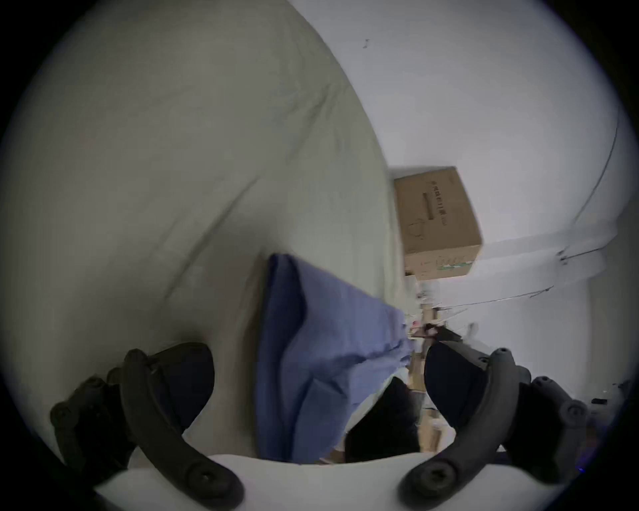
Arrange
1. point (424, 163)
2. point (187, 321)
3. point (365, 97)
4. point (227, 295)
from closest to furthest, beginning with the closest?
point (187, 321), point (227, 295), point (365, 97), point (424, 163)

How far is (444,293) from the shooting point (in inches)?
102.62

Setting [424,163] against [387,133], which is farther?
[424,163]

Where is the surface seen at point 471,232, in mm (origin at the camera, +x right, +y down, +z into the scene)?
(844, -132, 832)

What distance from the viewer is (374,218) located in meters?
0.43

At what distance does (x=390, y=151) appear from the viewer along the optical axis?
1.03 metres

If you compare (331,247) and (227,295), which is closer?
(227,295)

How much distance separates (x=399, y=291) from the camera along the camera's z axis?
2.412ft

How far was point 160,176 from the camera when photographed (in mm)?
62

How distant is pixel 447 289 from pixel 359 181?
10.106ft

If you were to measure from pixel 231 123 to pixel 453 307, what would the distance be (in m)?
3.54

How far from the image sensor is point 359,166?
38.1 cm

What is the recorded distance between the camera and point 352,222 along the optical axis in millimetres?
280

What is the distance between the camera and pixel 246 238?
0.354 ft

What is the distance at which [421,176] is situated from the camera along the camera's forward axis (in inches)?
44.61

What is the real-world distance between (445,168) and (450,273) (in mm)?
747

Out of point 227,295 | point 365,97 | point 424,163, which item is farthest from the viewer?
point 424,163

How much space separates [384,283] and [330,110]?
403 millimetres

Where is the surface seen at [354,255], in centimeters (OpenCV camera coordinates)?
(5.2, -0.1, 27.4)

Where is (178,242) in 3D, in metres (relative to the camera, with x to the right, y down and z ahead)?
(-0.065, -0.006, 0.071)

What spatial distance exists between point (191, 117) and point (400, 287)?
871 mm

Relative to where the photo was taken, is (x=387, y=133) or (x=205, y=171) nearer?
(x=205, y=171)
